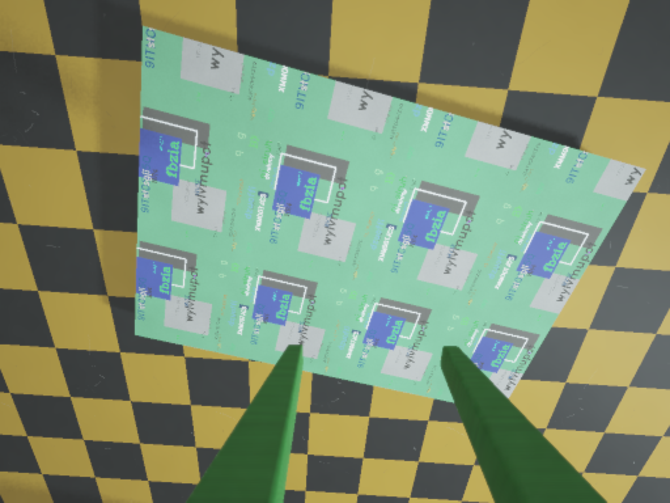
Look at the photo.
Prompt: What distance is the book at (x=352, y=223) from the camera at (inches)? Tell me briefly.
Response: The book at (x=352, y=223) sits 6.2 inches from the camera.

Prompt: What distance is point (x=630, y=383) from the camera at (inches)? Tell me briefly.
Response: Point (x=630, y=383) sits 8.4 inches from the camera.

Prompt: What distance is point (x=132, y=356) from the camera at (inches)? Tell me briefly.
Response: Point (x=132, y=356) sits 8.4 inches from the camera.

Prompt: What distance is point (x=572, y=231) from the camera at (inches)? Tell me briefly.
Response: Point (x=572, y=231) sits 6.2 inches from the camera.

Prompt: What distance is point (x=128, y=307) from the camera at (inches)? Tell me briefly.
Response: Point (x=128, y=307) sits 7.8 inches from the camera.

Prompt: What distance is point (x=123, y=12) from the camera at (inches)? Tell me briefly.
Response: Point (x=123, y=12) sits 5.6 inches from the camera.

